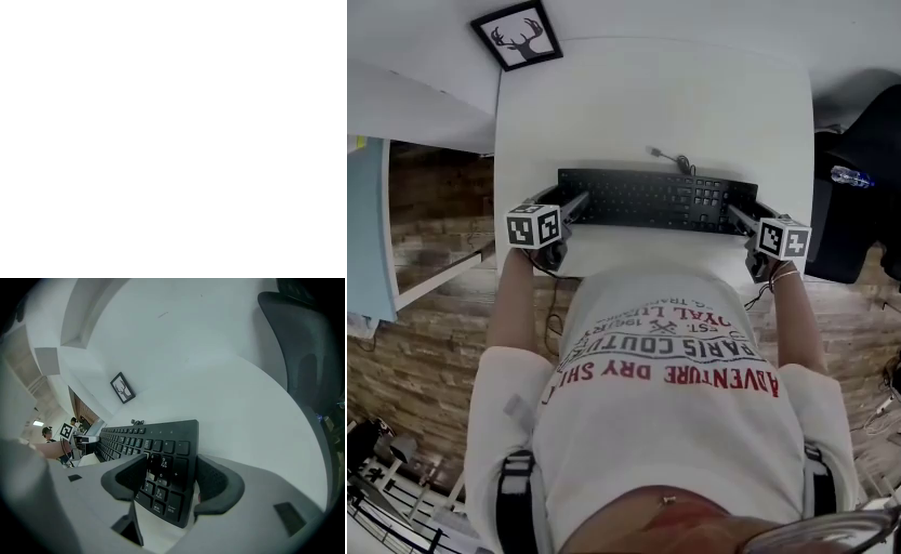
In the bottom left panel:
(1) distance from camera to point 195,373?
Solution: 11.6 in.
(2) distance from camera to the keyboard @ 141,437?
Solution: 5.3 in.
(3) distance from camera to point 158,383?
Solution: 18.1 in.
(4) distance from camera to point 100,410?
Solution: 21.9 in.
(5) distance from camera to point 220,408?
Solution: 5.5 in.
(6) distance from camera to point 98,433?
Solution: 29.0 in.
